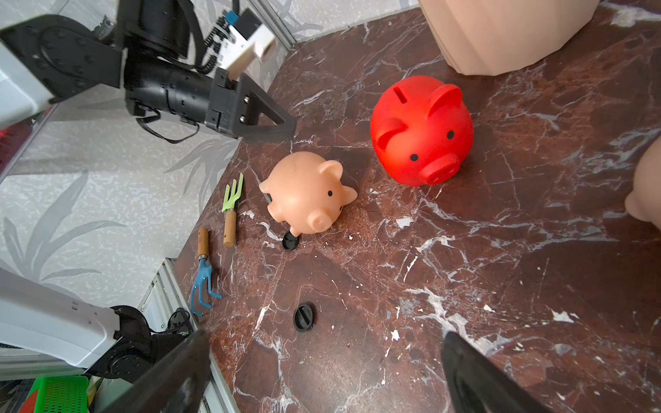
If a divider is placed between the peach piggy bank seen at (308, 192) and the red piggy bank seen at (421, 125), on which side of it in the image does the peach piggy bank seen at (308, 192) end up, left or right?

Left.

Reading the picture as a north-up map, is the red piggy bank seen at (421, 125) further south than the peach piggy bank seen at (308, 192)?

No.

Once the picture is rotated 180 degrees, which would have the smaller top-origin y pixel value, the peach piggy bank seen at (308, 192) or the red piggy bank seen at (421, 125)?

The peach piggy bank.

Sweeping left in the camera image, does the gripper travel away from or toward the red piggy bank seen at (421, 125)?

Away from.

